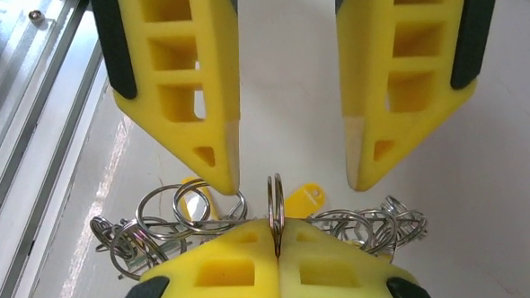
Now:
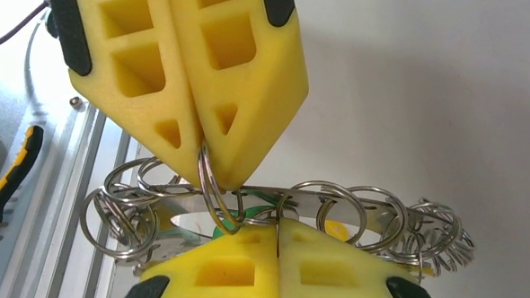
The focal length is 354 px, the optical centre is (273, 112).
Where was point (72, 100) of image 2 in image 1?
[32, 14]
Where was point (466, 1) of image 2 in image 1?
hidden
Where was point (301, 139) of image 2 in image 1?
[280, 112]
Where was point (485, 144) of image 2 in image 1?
[449, 153]
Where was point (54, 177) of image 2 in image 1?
[0, 97]
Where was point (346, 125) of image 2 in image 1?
[327, 107]
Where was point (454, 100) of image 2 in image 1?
hidden
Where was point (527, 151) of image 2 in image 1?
[482, 167]
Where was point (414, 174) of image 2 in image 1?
hidden
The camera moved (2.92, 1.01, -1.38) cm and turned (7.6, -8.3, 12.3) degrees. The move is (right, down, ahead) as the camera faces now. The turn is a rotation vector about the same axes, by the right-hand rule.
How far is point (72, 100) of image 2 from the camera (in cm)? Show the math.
Same point in image 1: (32, 14)
Lens distortion: small
Without the rotation = (32, 14) rotated by (-7.6, 8.3, -12.3) degrees = (95, 111)
Disparity in x = 95 - 72 = 23 px
Pixels from centre = 95 - 273 = -178 px
Depth = (focal length × move right - pixels from centre × move ahead) / disparity = (354 × 2.92 - (-178) × (-1.38)) / 23 = (1033.68 - 245.64) / 23 = 788.04 / 23 = 34.3 cm
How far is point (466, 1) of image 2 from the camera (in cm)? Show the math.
Same point in image 1: hidden, so can't triangulate
Depth ≈ 37.5 cm
